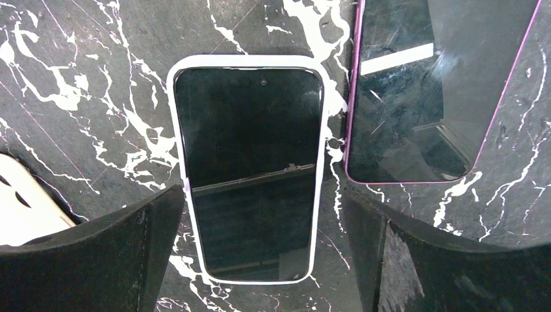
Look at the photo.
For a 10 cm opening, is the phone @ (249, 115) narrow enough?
yep
